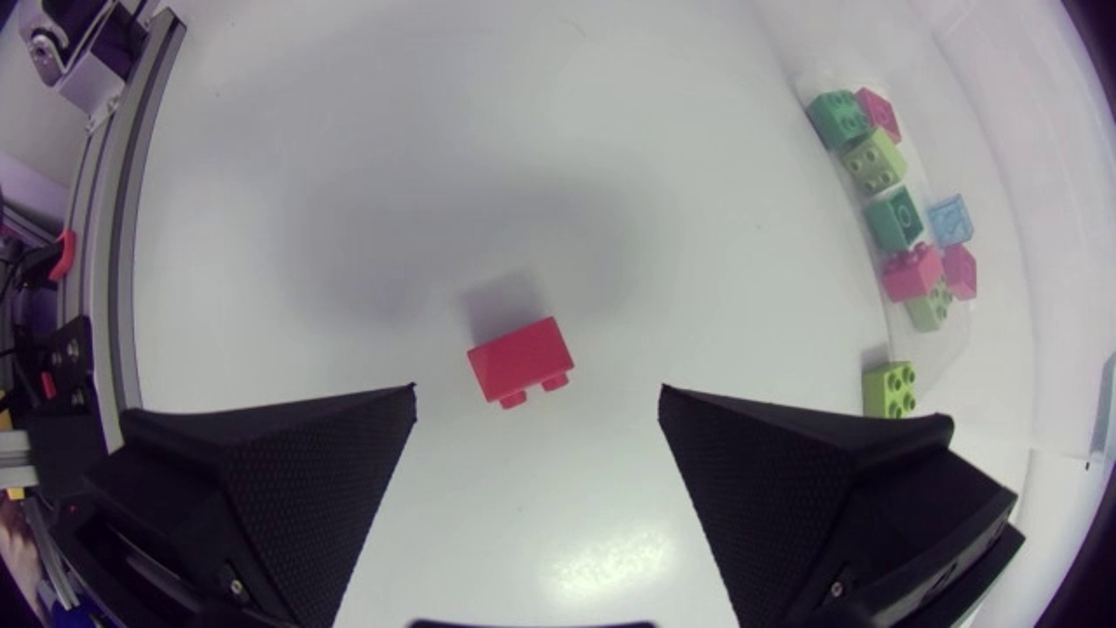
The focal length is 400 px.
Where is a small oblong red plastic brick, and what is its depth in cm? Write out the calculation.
Pixel: (522, 363)
Endpoints: (478, 383), (566, 346)
Size in pixels = sqrt((566 - 478)^2 + (383 - 346)^2) = 95 px
Actual size ≈ 3.2 cm
Distance = focal length * actual size / size in pixels = 400 * 3.2 / 95 = 13.5 cm
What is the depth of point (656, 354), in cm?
16.4
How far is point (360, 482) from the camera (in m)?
0.071
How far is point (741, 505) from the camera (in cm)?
6.3
